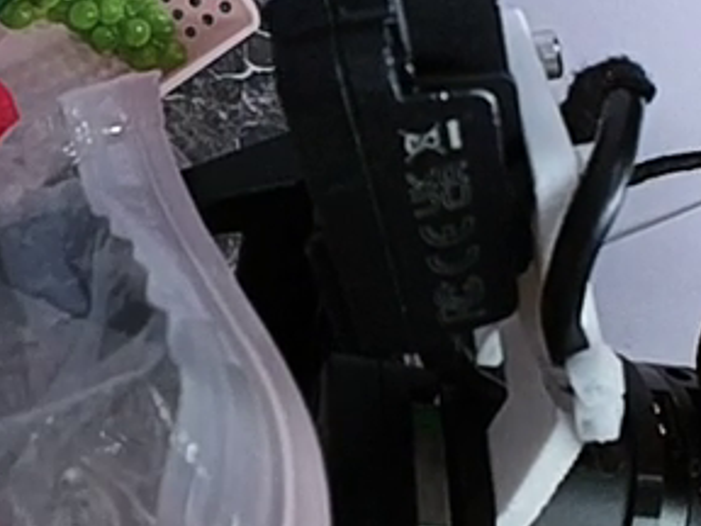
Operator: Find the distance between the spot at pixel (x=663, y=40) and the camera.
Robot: Maybe 702 mm.
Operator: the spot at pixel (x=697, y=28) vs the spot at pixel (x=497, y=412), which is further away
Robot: The spot at pixel (x=697, y=28) lies farther out.
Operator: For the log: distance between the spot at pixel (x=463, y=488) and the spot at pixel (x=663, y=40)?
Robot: Just about 669 mm.
